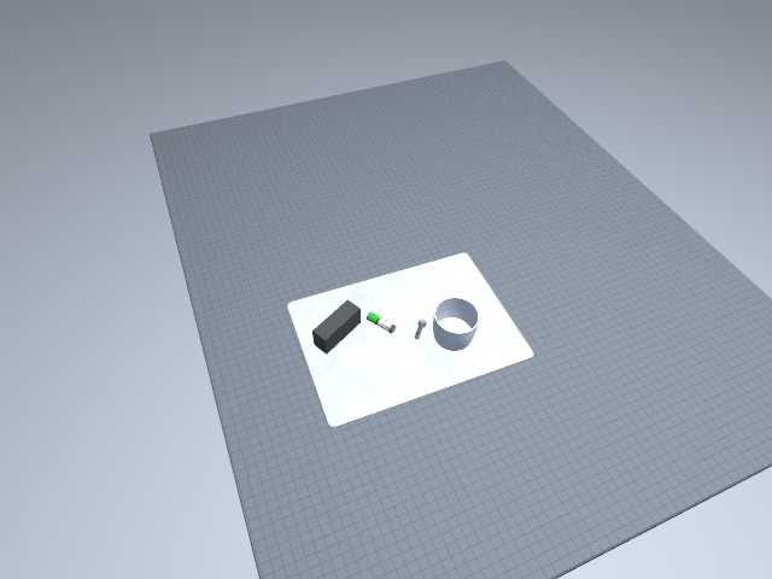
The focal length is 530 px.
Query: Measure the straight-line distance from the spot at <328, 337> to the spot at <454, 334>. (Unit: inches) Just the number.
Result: 7
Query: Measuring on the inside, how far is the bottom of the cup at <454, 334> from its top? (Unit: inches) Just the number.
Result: 2
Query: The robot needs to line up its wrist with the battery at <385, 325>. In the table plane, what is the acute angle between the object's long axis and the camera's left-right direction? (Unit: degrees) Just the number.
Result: 35
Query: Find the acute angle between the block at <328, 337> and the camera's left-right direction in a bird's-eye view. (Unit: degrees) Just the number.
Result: 50
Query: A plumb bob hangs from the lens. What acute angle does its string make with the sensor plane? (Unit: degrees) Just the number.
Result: 51
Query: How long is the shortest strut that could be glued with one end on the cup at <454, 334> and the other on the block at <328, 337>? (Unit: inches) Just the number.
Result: 5
